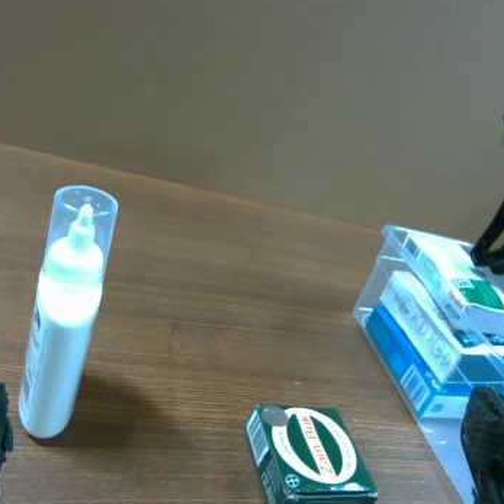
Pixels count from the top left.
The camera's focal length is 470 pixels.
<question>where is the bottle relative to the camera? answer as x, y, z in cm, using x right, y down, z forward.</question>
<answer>[-7.9, 2.4, 21.9]</answer>
